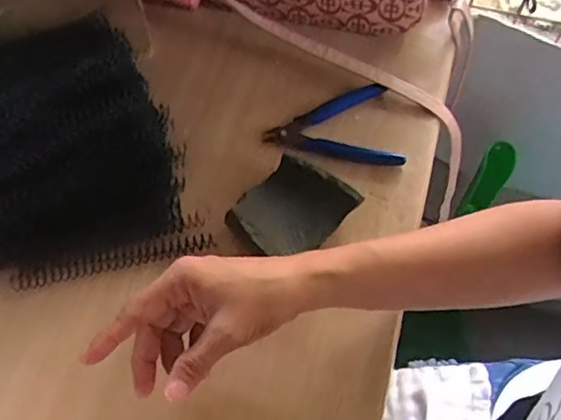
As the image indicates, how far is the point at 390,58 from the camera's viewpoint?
0.57 m

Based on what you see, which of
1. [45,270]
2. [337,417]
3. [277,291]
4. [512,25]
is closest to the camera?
[277,291]

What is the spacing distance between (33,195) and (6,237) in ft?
0.13

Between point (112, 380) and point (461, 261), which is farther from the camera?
point (112, 380)

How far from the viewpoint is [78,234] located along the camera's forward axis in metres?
0.49

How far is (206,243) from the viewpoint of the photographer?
473 millimetres

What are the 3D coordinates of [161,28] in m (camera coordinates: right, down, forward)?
(-0.120, -0.184, 0.580)

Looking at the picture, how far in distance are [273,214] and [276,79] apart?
167mm

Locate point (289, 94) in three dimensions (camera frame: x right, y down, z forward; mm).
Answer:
(9, -115, 563)

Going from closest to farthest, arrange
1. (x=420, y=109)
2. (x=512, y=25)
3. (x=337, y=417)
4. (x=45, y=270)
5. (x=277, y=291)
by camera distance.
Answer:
(x=277, y=291) < (x=337, y=417) < (x=45, y=270) < (x=420, y=109) < (x=512, y=25)

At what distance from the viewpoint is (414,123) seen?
528 millimetres

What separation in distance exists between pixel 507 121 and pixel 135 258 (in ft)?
1.78

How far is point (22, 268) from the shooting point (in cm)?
47.5

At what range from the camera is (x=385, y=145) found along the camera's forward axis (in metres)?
0.51

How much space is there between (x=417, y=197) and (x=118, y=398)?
0.948ft

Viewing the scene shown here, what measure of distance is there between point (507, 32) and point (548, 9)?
6.6 cm

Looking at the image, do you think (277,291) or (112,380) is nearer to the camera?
(277,291)

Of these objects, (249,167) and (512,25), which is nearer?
(249,167)

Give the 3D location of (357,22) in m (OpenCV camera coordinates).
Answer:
(0.076, -0.186, 0.559)

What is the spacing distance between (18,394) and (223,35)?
373 millimetres

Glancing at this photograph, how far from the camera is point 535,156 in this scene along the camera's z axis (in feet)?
2.66

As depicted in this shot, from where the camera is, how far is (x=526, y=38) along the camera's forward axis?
67.0cm

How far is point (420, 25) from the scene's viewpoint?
23.10 inches
